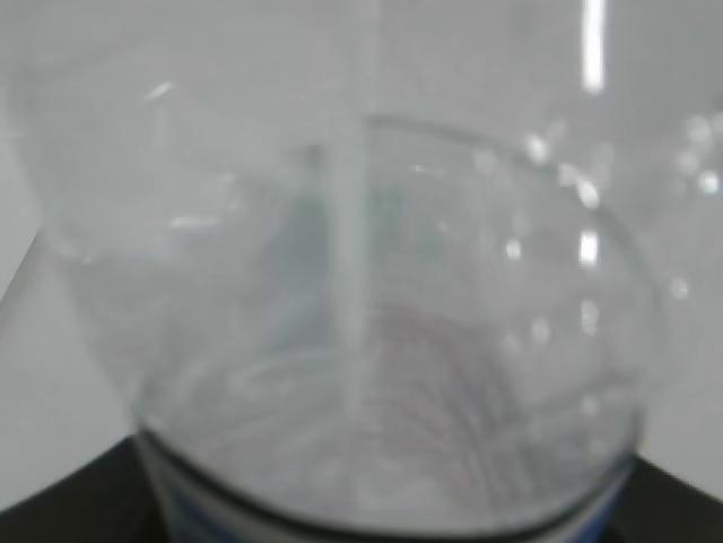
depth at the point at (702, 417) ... 11.8 in
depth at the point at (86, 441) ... 14.8 in
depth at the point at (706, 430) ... 11.6 in
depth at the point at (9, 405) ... 15.6 in
